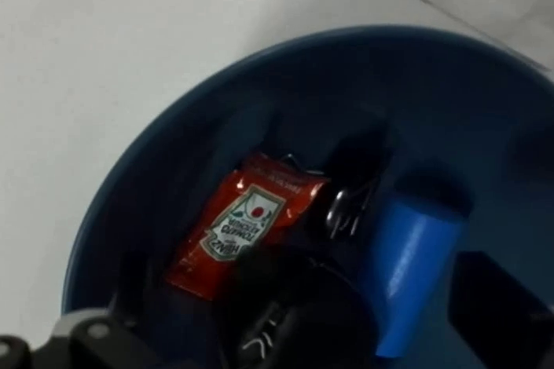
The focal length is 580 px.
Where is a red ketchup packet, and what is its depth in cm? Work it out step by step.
Pixel: (240, 225)
Endpoints: (175, 286), (293, 168)
Size in the image = sqrt((293 - 175)**2 + (286 - 168)**2) = 167 px
Real size ~ 6.4 cm
Distance from the camera = focal length * real size / size in the image = 580 * 6.4 / 167 = 22.2 cm
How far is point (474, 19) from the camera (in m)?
0.212
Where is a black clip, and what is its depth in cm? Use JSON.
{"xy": [346, 209], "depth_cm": 21.1}
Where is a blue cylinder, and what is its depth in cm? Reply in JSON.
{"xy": [409, 265], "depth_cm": 20.9}
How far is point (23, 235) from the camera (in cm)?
22.2
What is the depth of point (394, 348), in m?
0.219
